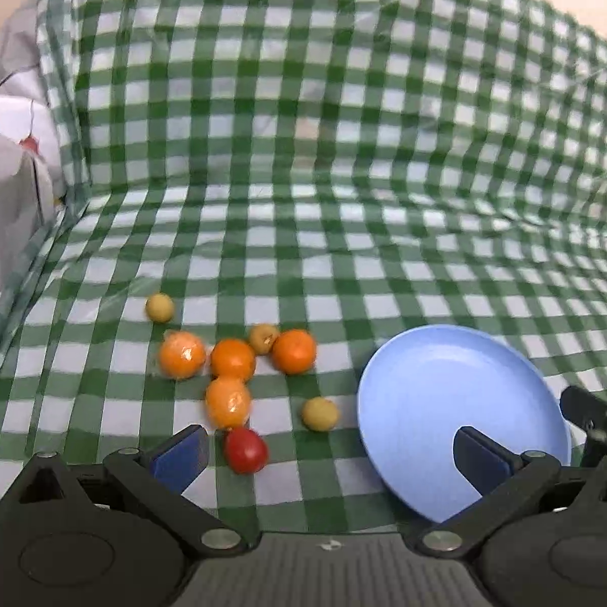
From the camera's viewpoint, the farther of the yellow fruit at 319,412 and the green-and-white checked cloth is the green-and-white checked cloth.
Looking through the camera, the red tomato at 247,451 is about 9.5 inches away.
The blue plate lies at roughly 12.9 inches from the camera.
The real width of the yellow fruit at 319,412 is roughly 1.1 inches.
